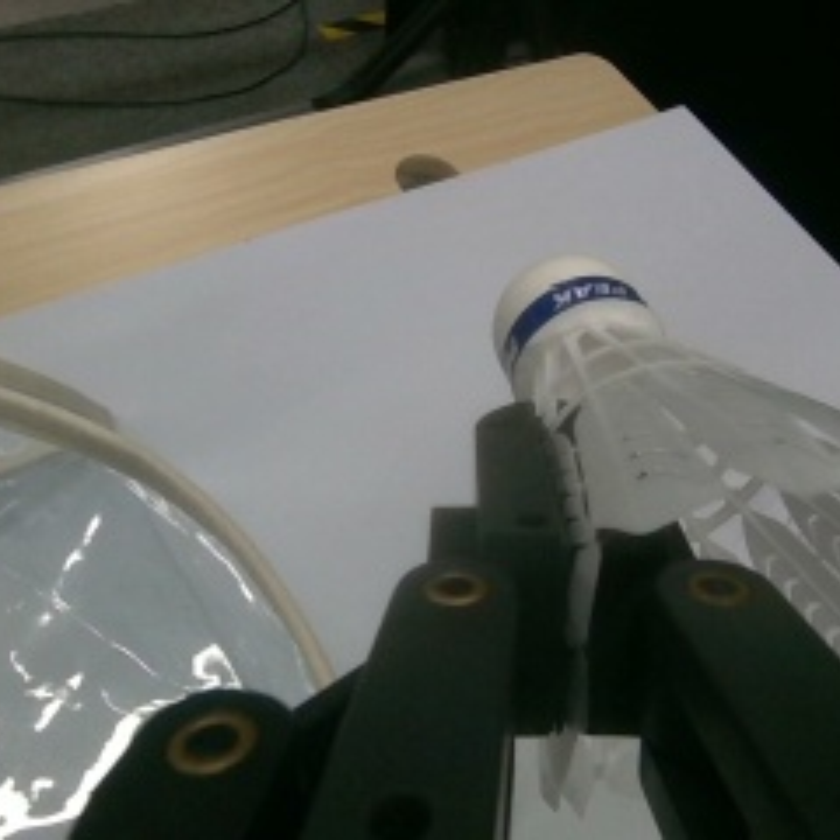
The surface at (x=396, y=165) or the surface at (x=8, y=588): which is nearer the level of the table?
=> The surface at (x=396, y=165)
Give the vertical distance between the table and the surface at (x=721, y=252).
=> 3 centimetres
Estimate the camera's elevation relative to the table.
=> 38 centimetres
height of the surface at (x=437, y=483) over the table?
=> 3 centimetres
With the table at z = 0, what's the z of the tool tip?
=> 29 centimetres
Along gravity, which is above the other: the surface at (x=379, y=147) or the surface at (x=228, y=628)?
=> The surface at (x=228, y=628)
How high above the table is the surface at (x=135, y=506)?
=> 3 centimetres
